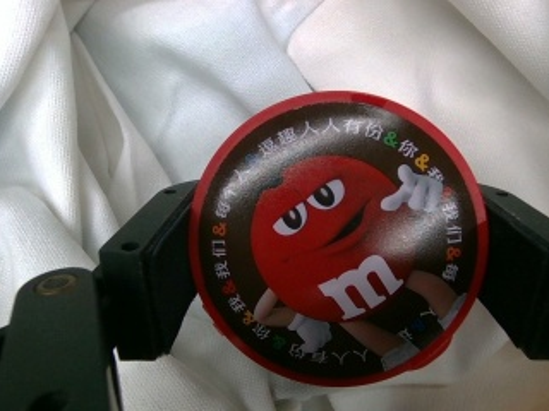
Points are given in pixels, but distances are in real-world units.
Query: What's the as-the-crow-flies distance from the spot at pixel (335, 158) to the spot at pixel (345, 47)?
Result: 101 millimetres
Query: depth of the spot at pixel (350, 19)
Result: 147 millimetres
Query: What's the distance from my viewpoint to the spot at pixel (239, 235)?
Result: 70 millimetres
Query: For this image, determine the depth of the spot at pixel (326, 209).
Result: 67 millimetres
